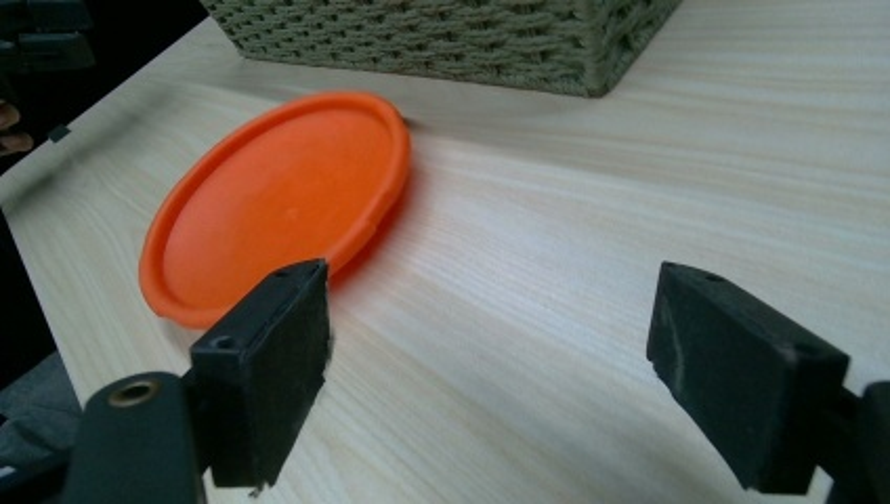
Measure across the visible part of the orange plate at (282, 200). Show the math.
Actual span ≈ 14.6 cm
Edges: (140, 261), (409, 146)
Apparent span = √((409 − 140)² + (261 − 146)²) = 293 px
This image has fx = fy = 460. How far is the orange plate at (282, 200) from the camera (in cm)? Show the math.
Depth = focal length × actual span ÷ apparent span = 460 × 14.6 ÷ 293 = 22.9 cm
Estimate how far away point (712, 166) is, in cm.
16.2
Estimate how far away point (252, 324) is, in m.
0.070
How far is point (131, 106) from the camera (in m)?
0.497
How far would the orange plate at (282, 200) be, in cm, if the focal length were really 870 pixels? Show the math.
Depth = focal length × actual span ÷ apparent span = 870 × 14.6 ÷ 293 = 43.4 cm
